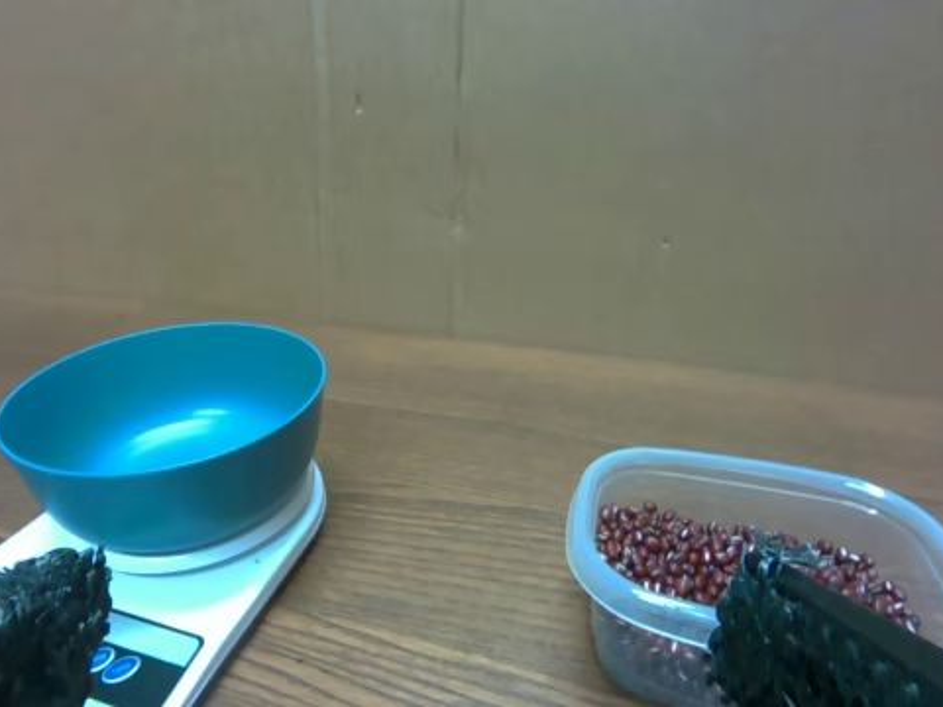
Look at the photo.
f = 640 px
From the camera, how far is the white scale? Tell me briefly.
Looks like 31.2 cm.
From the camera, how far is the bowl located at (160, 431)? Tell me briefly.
Looks like 40.7 cm.
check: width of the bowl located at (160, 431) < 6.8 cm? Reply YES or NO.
NO.
